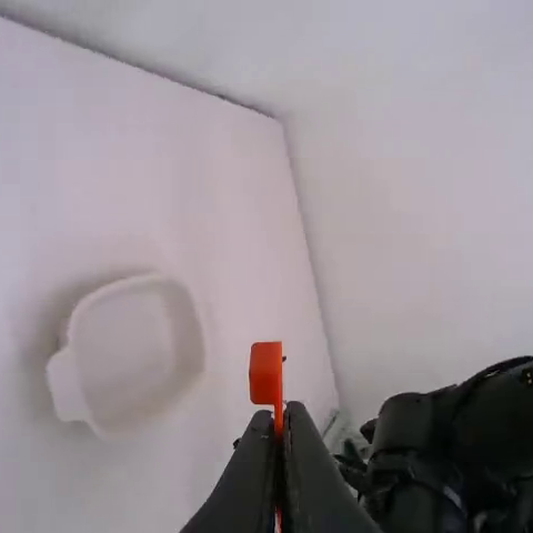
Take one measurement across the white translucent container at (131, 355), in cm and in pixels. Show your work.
Actual size ≈ 14.4 cm
Edge pixels: (104, 287), (145, 424)
Size in pixels = √((145 - 104)² + (424 - 287)²) = 143 px
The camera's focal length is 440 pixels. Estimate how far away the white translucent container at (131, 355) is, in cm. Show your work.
Distance = focal length × actual size / size in pixels = 440 × 14.4 / 143 = 44.3 cm
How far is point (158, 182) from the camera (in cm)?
56.3
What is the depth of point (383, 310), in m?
0.974
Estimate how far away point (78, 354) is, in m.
0.411
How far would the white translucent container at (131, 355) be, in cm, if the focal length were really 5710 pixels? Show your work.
Distance = focal length × actual size / size in pixels = 5710 × 14.4 / 143 = 575.0 cm
